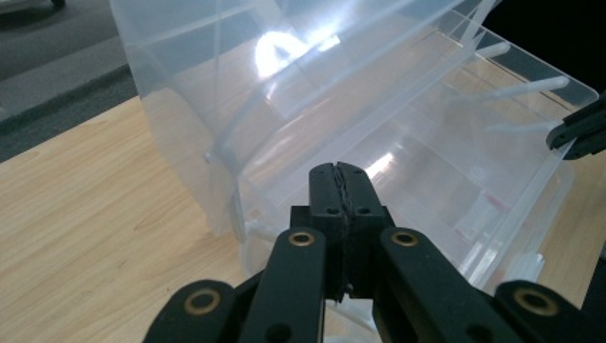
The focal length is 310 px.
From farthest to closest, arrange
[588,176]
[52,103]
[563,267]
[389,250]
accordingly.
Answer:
[52,103], [588,176], [563,267], [389,250]

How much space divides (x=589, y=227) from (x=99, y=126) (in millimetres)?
662

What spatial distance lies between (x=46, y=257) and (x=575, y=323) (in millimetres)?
417

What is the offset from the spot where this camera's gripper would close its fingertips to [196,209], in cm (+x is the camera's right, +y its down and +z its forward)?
(-13.6, 3.7, 25.3)

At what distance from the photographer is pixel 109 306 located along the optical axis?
0.30 m

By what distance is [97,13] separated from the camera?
58.83 inches

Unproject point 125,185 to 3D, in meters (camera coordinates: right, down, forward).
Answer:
(-0.216, 0.016, 0.374)

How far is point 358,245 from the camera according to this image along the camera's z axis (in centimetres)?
8.2

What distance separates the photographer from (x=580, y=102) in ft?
0.92

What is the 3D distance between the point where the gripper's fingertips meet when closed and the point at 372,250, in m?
0.04

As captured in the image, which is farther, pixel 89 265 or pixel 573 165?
pixel 573 165

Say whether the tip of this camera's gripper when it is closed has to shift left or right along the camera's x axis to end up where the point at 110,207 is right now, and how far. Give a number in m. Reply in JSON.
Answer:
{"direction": "left", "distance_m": 0.232}

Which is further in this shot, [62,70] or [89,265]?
[62,70]

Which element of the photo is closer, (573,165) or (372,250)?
(372,250)

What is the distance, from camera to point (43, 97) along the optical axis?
120.7 cm

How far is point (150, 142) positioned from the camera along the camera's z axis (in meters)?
0.41

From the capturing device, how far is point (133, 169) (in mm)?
387

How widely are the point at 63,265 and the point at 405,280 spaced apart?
379mm

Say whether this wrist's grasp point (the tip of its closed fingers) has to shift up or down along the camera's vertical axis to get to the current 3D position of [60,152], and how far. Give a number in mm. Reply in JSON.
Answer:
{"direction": "up", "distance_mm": 32}

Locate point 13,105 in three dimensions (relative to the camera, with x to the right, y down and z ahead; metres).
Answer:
(-1.103, -0.254, 1.173)

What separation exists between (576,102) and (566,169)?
7.9 centimetres

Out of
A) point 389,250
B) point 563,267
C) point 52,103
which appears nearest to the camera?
point 389,250

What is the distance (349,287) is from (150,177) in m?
0.36

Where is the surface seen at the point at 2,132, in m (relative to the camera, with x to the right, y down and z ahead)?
(-1.129, -0.149, 1.156)

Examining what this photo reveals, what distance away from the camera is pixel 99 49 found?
1.37 metres

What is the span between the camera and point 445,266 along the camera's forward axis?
6.3 centimetres

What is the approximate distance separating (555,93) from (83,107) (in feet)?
4.98
